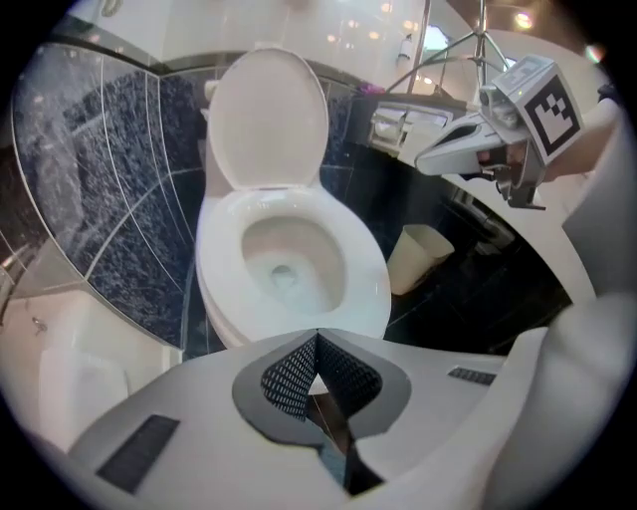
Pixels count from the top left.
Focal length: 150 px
| camera depth of the surface at (x=186, y=339) | 43.7 cm. |
| larger camera distance the surface at (x=175, y=280) or the surface at (x=247, y=142) | The surface at (x=175, y=280). |
| measured depth of the surface at (x=382, y=224) | 102.9 cm. |
| the surface at (x=377, y=157) observed depth | 78.2 cm. |
| the surface at (x=261, y=156) depth estimate | 38.5 cm. |
| sensor-to-surface at (x=302, y=194) distance | 43.2 cm. |
